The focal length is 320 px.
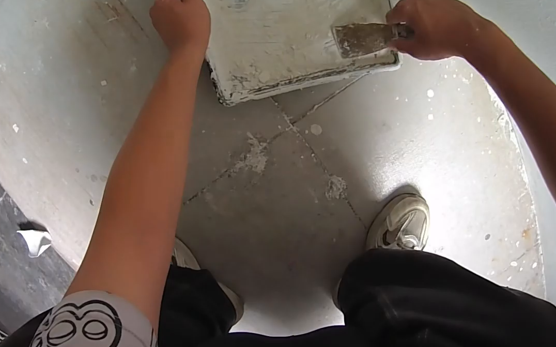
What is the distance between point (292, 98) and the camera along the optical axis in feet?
1.606

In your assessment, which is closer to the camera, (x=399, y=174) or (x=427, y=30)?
(x=427, y=30)

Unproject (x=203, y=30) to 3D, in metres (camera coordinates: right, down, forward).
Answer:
(-0.093, -0.184, 0.370)

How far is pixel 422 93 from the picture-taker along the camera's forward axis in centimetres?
48.5

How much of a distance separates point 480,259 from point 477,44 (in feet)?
1.812

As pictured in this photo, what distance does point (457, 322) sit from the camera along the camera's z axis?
7.51 inches

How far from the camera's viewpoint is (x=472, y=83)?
477 millimetres

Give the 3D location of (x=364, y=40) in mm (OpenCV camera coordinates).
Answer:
(125, -191, 415)

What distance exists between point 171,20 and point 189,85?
0.095 metres

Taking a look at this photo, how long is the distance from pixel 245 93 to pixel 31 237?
2.080ft

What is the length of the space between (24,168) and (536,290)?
4.607ft

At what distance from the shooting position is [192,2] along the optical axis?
35.5 cm

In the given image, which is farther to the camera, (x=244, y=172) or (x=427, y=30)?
(x=244, y=172)

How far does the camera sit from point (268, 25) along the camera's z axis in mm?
430

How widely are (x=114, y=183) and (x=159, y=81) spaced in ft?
0.432

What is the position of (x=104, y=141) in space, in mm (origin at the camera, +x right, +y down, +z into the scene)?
(-317, -63, 519)

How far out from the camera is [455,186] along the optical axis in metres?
0.550

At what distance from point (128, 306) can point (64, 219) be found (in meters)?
0.534

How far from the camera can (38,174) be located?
541 millimetres

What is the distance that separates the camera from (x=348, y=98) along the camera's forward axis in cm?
48.9
